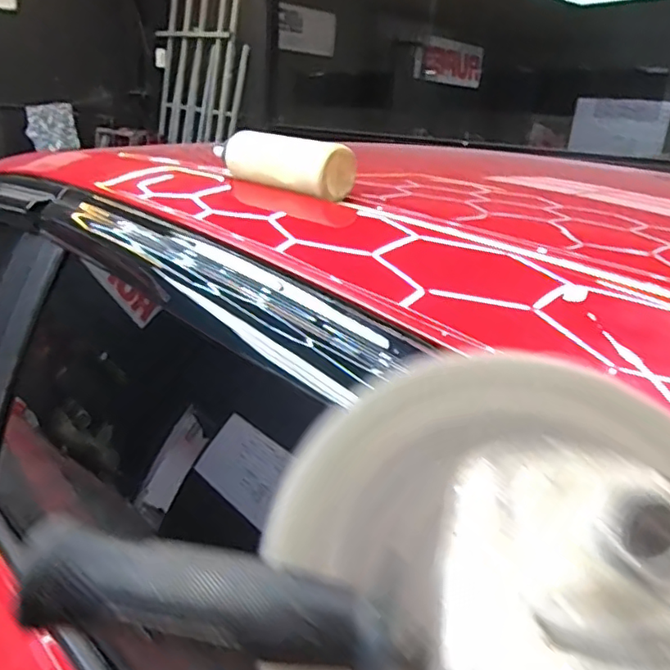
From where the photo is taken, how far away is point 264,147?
2.004ft

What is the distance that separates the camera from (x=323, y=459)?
298 millimetres

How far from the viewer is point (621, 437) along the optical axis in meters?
0.282

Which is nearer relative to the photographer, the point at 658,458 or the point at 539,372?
the point at 658,458

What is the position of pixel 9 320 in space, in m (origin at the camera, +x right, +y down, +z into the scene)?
(-0.457, -0.020, 0.834)

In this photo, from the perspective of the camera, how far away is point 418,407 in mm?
299

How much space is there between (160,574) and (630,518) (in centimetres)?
14.7

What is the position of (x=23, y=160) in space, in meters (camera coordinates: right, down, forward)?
(-0.625, -0.349, 1.192)

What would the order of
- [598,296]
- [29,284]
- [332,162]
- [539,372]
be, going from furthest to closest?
[29,284]
[332,162]
[598,296]
[539,372]

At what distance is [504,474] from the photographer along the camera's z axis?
0.197 metres

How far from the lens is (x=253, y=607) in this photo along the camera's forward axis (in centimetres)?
17.8

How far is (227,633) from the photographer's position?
177 millimetres

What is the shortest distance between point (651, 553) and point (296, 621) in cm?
10.7

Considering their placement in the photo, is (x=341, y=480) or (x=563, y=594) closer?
(x=563, y=594)

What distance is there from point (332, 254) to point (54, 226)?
39.5cm

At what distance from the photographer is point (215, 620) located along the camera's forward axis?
0.178 metres

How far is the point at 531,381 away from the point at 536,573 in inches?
5.54

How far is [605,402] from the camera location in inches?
11.52

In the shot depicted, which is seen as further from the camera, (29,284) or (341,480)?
(29,284)

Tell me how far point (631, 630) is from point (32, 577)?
0.175 metres

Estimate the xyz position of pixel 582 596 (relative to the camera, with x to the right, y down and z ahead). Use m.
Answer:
(0.071, 0.075, 0.169)

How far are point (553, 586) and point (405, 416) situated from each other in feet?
0.437

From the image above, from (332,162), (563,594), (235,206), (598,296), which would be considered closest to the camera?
(563,594)
